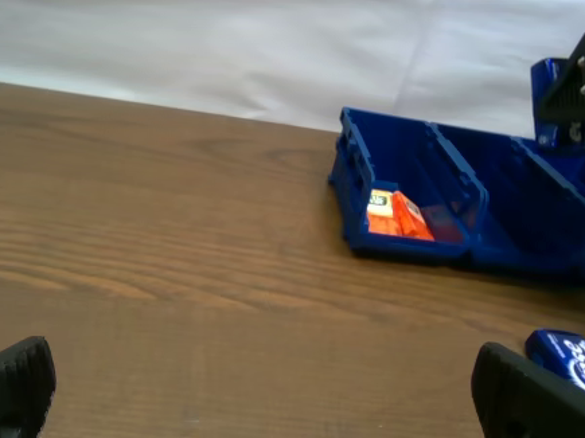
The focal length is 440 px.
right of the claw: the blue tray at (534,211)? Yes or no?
Yes.
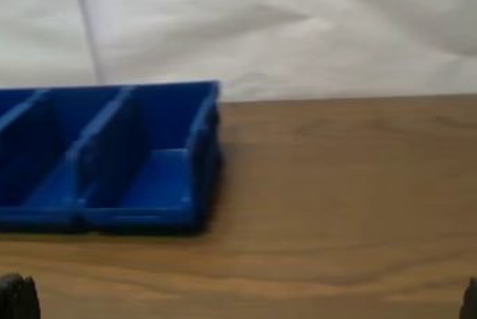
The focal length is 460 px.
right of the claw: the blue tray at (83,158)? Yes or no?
No.
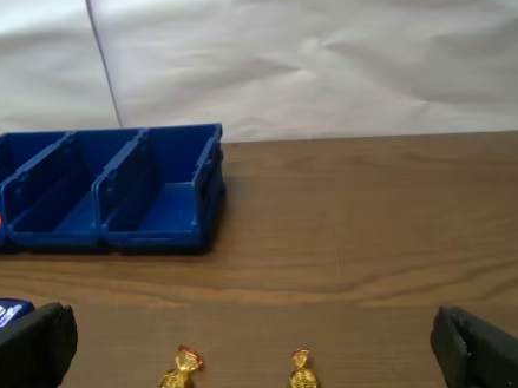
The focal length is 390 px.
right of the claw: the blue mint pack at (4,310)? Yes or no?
No.
